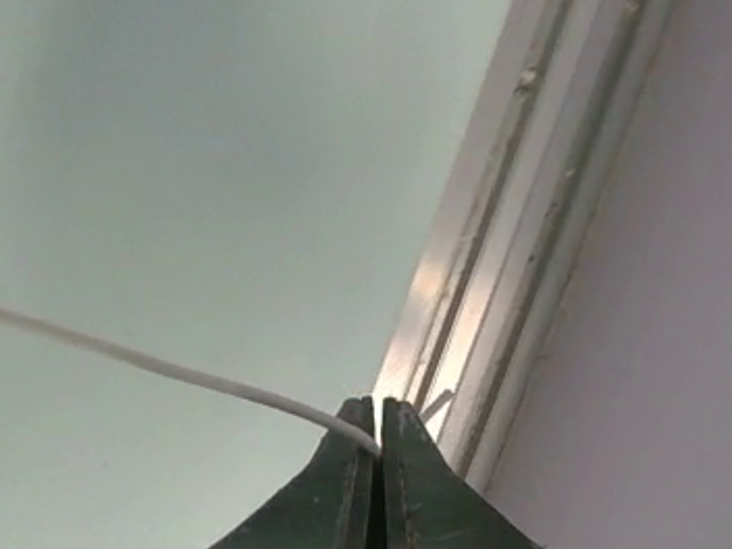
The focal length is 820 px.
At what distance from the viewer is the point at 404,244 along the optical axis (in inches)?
10.19

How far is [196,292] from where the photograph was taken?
0.807 feet

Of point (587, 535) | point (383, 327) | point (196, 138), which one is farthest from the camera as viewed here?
point (587, 535)

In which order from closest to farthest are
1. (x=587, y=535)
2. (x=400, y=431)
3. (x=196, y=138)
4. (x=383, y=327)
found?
1. (x=400, y=431)
2. (x=196, y=138)
3. (x=383, y=327)
4. (x=587, y=535)

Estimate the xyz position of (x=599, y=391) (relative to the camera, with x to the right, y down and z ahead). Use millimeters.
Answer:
(84, 42, 287)

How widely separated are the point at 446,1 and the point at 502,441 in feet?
0.506

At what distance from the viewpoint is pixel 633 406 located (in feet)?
0.941

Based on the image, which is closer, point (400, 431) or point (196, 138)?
point (400, 431)

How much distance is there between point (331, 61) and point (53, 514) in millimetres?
162

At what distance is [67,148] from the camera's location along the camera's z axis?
0.761 feet

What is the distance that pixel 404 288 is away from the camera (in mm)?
261

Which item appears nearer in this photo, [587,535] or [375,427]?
[375,427]

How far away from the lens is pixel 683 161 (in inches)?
10.75

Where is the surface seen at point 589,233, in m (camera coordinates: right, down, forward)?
(0.078, -0.014, 0.284)

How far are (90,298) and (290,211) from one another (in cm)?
6.4

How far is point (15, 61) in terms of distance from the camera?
0.226m

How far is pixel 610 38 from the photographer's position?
0.273 m

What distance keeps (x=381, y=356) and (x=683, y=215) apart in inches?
4.44

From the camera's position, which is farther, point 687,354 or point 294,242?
point 687,354

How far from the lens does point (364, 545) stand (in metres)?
0.083

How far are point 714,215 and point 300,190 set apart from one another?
5.49 inches

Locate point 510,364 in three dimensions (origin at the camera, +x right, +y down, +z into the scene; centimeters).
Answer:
(5.2, 3.2, 28.8)

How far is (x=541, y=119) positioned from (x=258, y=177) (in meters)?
0.094
